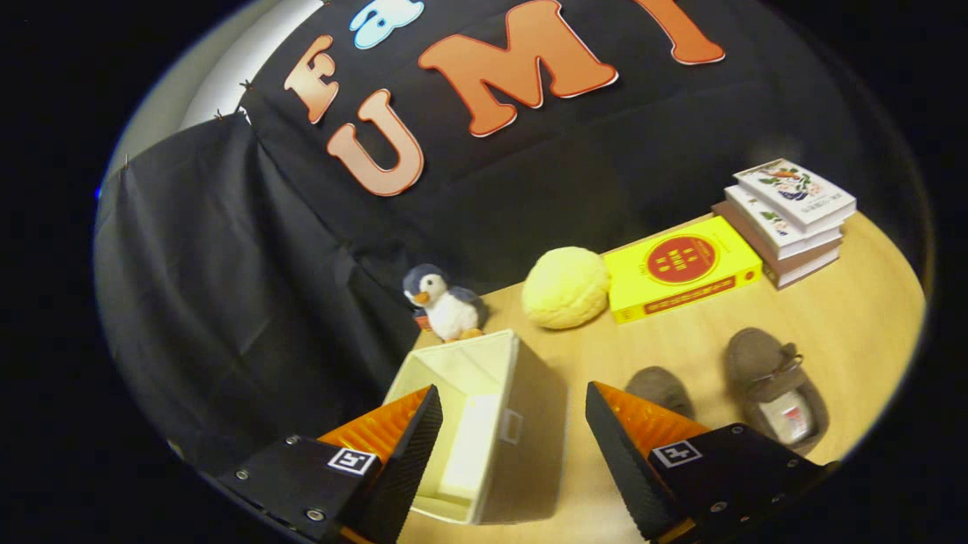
Question: Please report the distance between the lens and the yellow bun-shaped toy. Use metres.
Answer: 0.463 m

Question: Identify the one closer to the camera: the toy penguin or the storage box at pixel x=493, y=469.
Answer: the storage box

Question: How far apart are the yellow book at pixel x=693, y=262 and the storage box at pixel x=493, y=469 in real space, point to point? Use metres.
Answer: 0.455 m

Question: For a 0.1 m opening, is the yellow bun-shaped toy narrow enough? Return a boolean.
Answer: false

Question: What's the range from the camera to the yellow book? Use metres.
Answer: 0.429 m

